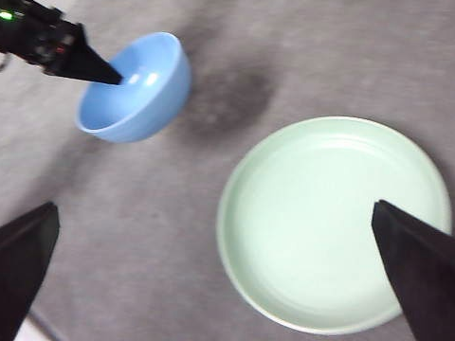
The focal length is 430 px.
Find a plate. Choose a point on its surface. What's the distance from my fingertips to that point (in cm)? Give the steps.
Where the fingertips would meet: pixel (218, 214), depth ≈ 12.3 cm
Plate: pixel (330, 223), depth ≈ 39.5 cm
Ahead = object depth - fingertip depth = 39.5 - 12.3 = 27.2 cm
Right of the fingertips ≈ 10.5 cm
Down from the fingertips ≈ 7.3 cm
Total distance = √(ahead² + right² + down²) = √(27.2² + 10.5² + 7.3²) = 30.1 cm
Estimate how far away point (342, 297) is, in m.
0.354
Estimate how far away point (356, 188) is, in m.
0.404
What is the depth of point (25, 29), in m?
0.403
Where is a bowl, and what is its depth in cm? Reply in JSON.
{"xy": [140, 90], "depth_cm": 51.0}
